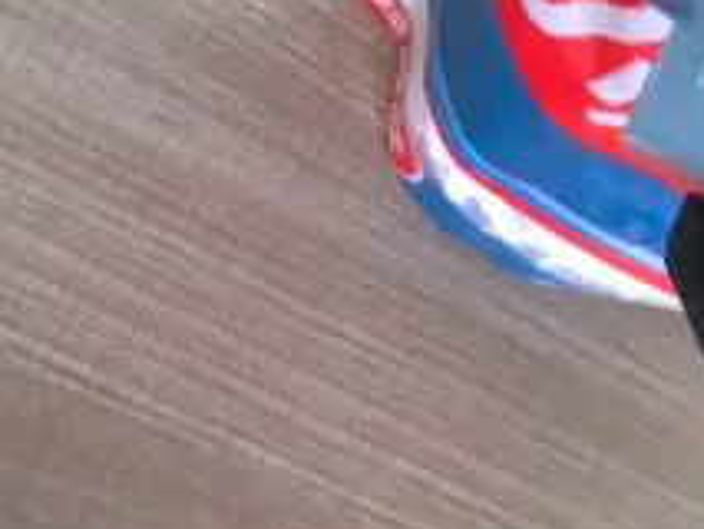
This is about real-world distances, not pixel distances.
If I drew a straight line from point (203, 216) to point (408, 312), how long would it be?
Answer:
Approximately 57mm.
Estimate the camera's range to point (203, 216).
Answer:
Approximately 248mm.
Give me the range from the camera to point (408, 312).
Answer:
Approximately 271mm.
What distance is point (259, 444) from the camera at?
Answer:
Approximately 263mm.
